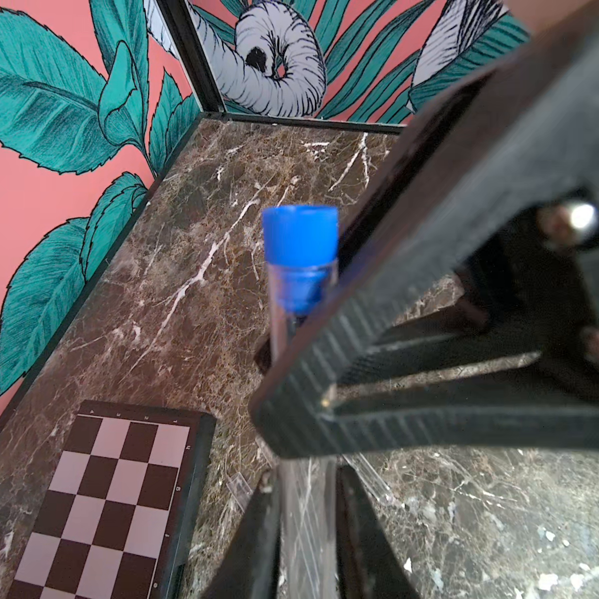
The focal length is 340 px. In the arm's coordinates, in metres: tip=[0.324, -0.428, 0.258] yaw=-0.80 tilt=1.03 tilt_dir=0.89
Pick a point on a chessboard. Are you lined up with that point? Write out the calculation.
Chessboard: at (113, 509)
Spot straight below the gripper: (304, 480)
Offset right in the image: about -0.214 m
Offset up in the image: about -0.005 m
Image right, in the arm's axes = (cos(yaw), sin(yaw)) = (cos(-0.80), sin(-0.80)) = (0.697, -0.717)
Image up, in the arm's axes = (-sin(yaw), cos(yaw)) = (0.717, 0.697)
Move = offset right * image right + offset up * image up = -0.214 * (0.697, -0.717) + (-0.005) * (0.717, 0.697) = (-0.153, 0.150) m
Target = tip + move = (0.324, -0.428) + (-0.153, 0.150) = (0.171, -0.278) m
Length of the move = sqrt((-0.153)^2 + 0.150^2) = 0.214 m
Lined up (within 0.02 m)? 0.214 >= 0.02, so no
